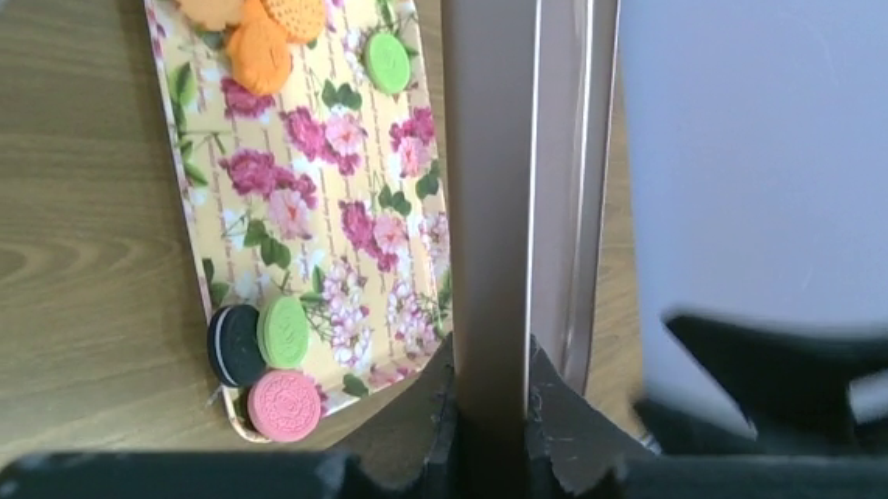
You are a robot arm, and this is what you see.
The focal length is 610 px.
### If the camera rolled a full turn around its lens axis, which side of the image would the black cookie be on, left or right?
Left.

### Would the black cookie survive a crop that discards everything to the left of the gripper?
No.

